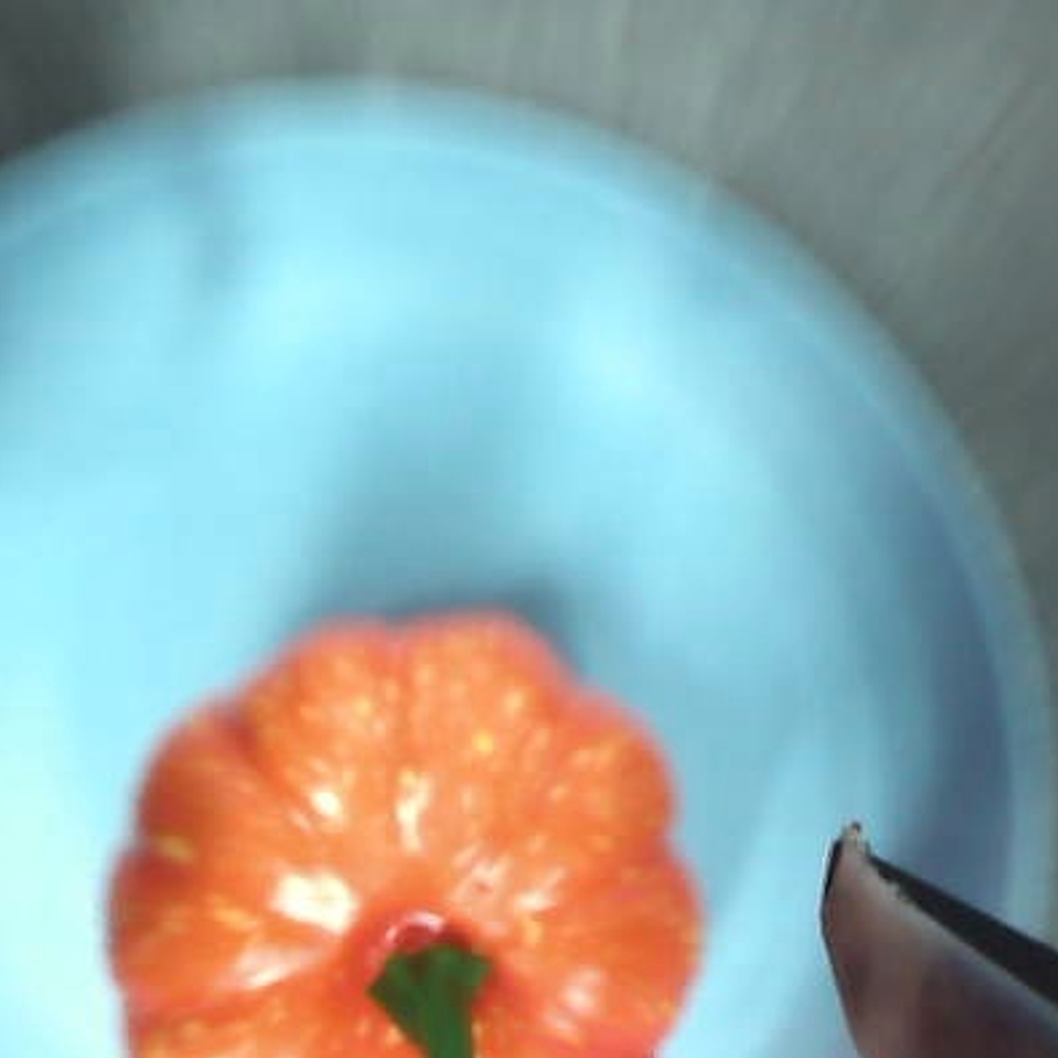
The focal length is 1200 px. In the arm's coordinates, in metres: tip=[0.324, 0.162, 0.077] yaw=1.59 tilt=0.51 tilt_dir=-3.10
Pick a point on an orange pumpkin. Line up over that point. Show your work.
Orange pumpkin: at (411, 914)
Going straight down, the gripper lands at: (406, 868)
Gap right in the picture ≈ 0.000 m
Gap up in the picture ≈ -0.006 m
Picture right, in the arm's axes = (cos(yaw), sin(yaw)) = (cos(1.59), sin(1.59)) = (-0.019, 1.000)
Picture up, in the arm's axes = (-sin(yaw), cos(yaw)) = (-1.000, -0.019)
Move = gap right × picture right + gap up × picture up = 0.000 × (-0.019, 1.000) + (-0.006) × (-1.000, -0.019) = (0.006, 0.000) m
New position = tip + move = (0.324, 0.162) + (0.006, 0.000) = (0.330, 0.162) m
Length of the move = √(0.006² + 0.000²) = 0.006 m
Lined up already (within 0.02 m)? 0.006 < 0.02, so yes
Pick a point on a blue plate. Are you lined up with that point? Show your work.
Blue plate: at (333, 349)
Going straight down, the gripper lands at: (406, 868)
Gap right in the picture ≈ -0.013 m
Gap up in the picture ≈ 0.082 m
Picture right, in the arm's axes = (cos(yaw), sin(yaw)) = (cos(1.59), sin(1.59)) = (-0.019, 1.000)
Picture up, in the arm's axes = (-sin(yaw), cos(yaw)) = (-1.000, -0.019)
Move = gap right × picture right + gap up × picture up = -0.013 × (-0.019, 1.000) + 0.082 × (-1.000, -0.019) = (-0.082, -0.015) m
New position = tip + move = (0.324, 0.162) + (-0.082, -0.015) = (0.242, 0.147) m
Length of the move = √((-0.082)² + (-0.015)²) = 0.083 m
Lined up (within 0.02 m)? 0.083 ≥ 0.02, so no
